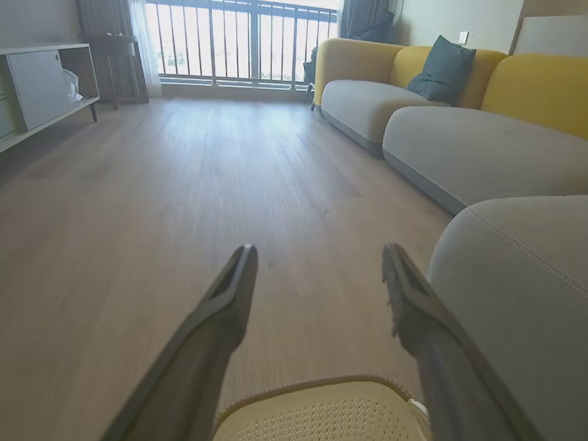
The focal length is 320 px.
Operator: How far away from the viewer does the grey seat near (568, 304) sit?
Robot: Around 39.9 cm.
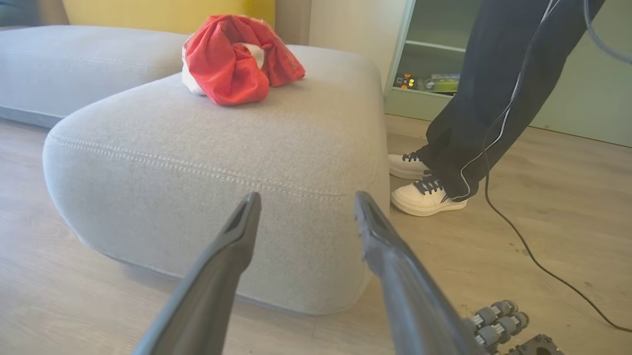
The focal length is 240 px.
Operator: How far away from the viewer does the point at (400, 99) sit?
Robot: Around 149.7 cm.
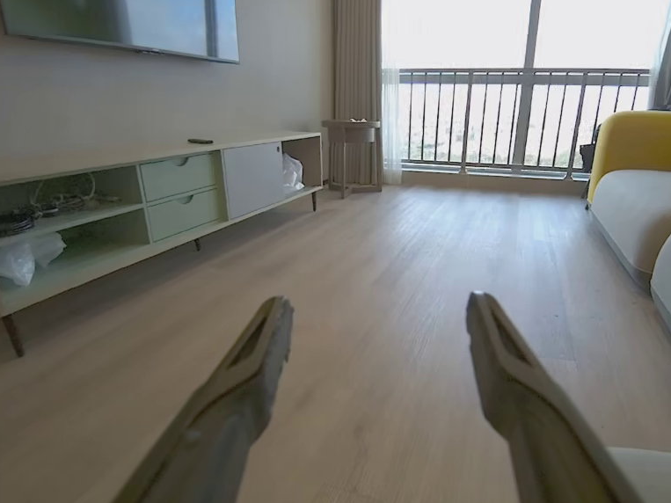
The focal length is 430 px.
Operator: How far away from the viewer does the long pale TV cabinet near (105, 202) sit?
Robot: Around 154.6 cm.
